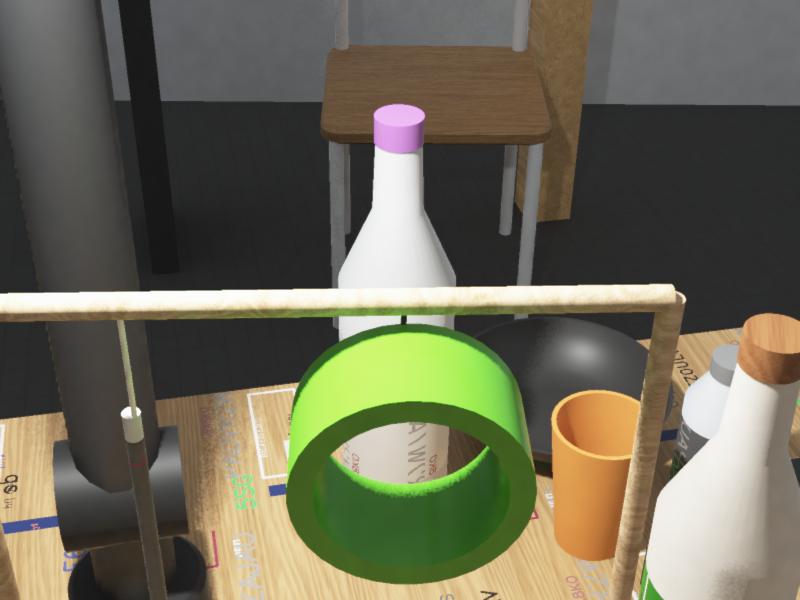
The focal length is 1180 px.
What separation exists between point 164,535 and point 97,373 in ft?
0.407

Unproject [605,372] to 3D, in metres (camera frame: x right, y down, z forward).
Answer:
(0.168, 0.059, 0.961)

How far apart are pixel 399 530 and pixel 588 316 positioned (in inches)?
81.30

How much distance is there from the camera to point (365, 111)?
2270mm

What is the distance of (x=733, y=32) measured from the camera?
128.83 inches

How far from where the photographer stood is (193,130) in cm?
321.7

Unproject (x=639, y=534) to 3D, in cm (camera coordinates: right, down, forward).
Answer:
(10.8, 10.5, 52.9)

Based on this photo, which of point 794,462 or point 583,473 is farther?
point 794,462

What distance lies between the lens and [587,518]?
783 mm

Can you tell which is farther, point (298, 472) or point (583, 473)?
point (583, 473)

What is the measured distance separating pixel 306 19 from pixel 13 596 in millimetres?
2850

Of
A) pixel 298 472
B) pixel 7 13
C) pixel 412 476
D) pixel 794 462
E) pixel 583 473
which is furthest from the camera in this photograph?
pixel 794 462

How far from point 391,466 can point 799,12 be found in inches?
111.29

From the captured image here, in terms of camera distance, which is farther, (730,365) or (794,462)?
(794,462)

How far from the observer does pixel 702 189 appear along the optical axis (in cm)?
298.0

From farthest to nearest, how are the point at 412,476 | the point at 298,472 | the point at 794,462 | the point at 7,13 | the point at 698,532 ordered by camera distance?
1. the point at 794,462
2. the point at 412,476
3. the point at 698,532
4. the point at 7,13
5. the point at 298,472

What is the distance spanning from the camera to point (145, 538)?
0.522 m

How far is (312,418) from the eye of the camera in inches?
17.43

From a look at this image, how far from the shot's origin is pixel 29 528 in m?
0.829

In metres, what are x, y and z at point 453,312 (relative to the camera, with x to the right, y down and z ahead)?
(0.021, 0.005, 0.456)

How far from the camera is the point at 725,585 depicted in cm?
55.8

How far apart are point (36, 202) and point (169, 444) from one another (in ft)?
0.609

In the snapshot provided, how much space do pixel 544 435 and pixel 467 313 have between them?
473 millimetres
